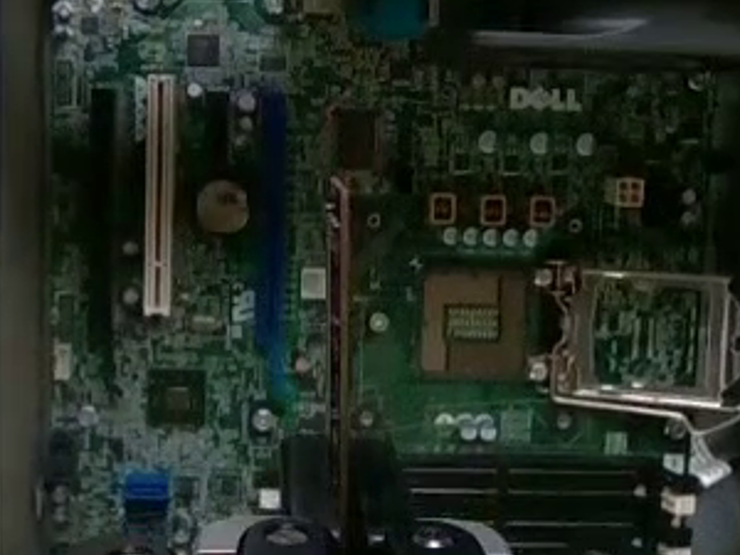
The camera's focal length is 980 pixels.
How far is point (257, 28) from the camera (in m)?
0.355
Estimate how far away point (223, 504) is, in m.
0.372
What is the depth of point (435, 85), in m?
0.358
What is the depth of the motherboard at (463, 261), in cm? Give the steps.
Real size ~ 24.5 cm
Edge pixels: (49, 254), (708, 266)
Size in pixels = sqrt((708 - 49)**2 + (266 - 254)**2) = 659 px
Depth = focal length * real size / size in pixels = 980 * 24.5 / 659 = 36.4 cm
